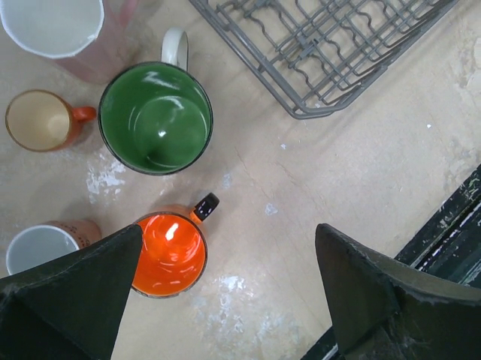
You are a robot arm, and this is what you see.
- If fog creeps into the image from the top edge, which of the green-lined mug at (155, 118) or the orange mug at (168, 253) is swallowed first?
- The green-lined mug.
- If y counts upward from the bottom of the image, does min(y of the green-lined mug at (155, 118), y of the orange mug at (168, 253)) equal the y of the green-lined mug at (155, 118)?
- No.
- Should a planner that only sees the left half of the picture be able to grasp the orange mug at (168, 253)?
- Yes.
- Going to the green-lined mug at (155, 118) and then back again, does the gripper move rightward first, in the camera's view?
- No.
